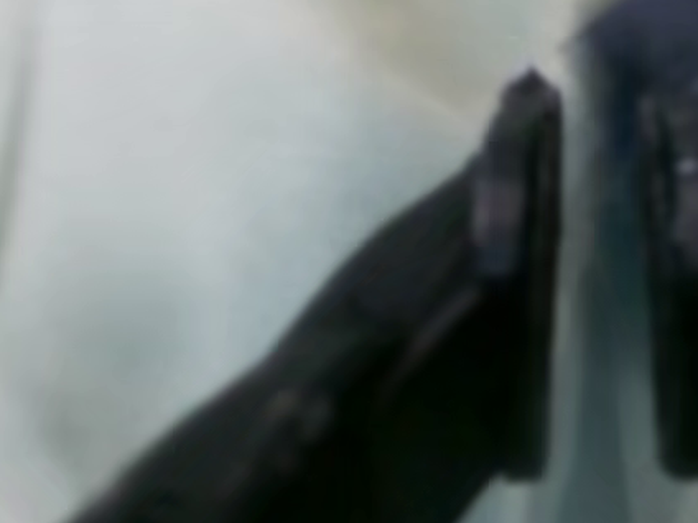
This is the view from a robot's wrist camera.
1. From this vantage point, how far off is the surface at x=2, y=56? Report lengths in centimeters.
18.9 centimeters.
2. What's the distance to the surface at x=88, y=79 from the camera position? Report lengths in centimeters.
18.2 centimeters.
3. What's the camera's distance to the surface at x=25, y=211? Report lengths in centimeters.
19.0 centimeters.
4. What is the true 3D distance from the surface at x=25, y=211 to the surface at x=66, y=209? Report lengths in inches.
0.3 inches.
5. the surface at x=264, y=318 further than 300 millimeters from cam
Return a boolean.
False
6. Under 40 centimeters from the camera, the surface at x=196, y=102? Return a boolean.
True
